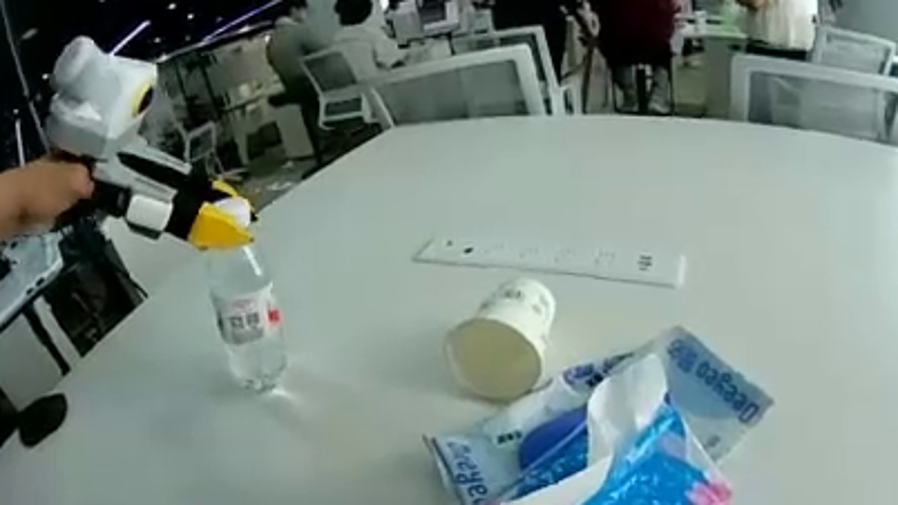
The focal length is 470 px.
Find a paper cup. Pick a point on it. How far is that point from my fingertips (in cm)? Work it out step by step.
Where the fingertips would meet: pixel (495, 504), depth ≈ 12.8 cm
Paper cup: pixel (492, 349), depth ≈ 33.9 cm
Forward = object depth - fingertip depth = 33.9 - 12.8 = 21.1 cm
Right of the fingertips ≈ 1.5 cm
Down from the fingertips ≈ -2.8 cm
Distance = √(forward² + right² + down²) = √(21.1² + 1.5² + (-2.8)²) = 21.3 cm
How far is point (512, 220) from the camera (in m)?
0.602
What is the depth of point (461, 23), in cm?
347.4
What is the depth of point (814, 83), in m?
0.660
